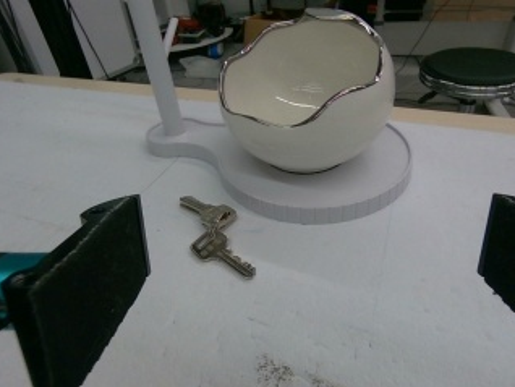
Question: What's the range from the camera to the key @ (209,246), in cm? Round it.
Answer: 24

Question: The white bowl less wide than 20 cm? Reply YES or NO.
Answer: YES.

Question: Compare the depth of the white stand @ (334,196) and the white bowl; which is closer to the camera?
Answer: white stand

